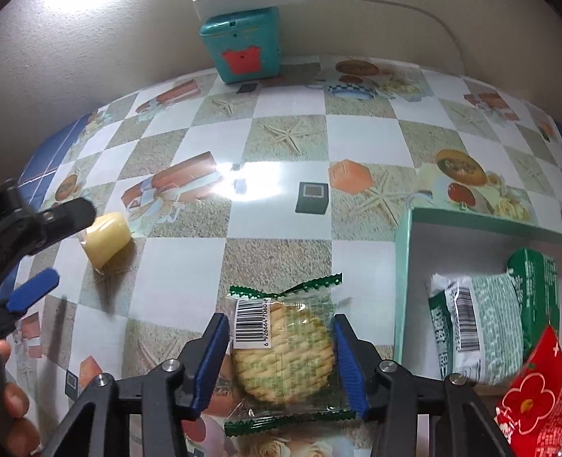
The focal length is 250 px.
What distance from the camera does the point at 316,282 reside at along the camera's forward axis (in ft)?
0.426

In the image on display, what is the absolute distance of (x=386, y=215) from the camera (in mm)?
146

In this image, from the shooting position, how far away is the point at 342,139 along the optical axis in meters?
0.181

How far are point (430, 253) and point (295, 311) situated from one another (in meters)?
0.085

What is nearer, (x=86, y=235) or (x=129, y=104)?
(x=86, y=235)

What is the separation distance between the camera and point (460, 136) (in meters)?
0.175

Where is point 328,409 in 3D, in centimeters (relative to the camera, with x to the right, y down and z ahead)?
(2.4, 8.7, 9.5)

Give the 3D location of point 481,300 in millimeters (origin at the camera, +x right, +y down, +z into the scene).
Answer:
(100, 32, 88)

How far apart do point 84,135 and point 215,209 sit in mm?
319

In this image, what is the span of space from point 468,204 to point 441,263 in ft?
0.205

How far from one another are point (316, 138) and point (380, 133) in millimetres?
54

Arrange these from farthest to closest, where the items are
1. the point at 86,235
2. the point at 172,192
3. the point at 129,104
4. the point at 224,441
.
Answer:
the point at 129,104 → the point at 172,192 → the point at 86,235 → the point at 224,441

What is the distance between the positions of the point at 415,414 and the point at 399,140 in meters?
0.189

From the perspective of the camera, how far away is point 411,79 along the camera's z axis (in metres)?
0.223

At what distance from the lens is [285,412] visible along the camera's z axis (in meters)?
0.094

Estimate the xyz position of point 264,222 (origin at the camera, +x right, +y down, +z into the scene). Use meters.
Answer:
(-0.010, -0.004, 0.155)

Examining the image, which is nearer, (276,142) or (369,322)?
(369,322)

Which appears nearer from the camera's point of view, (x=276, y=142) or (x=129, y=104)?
(x=276, y=142)

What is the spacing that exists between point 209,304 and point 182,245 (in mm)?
46

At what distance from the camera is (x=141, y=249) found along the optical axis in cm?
15.8

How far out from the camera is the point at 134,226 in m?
0.170

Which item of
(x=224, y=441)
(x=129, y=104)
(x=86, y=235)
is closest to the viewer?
(x=224, y=441)

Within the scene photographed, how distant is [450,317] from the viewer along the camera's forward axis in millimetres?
91
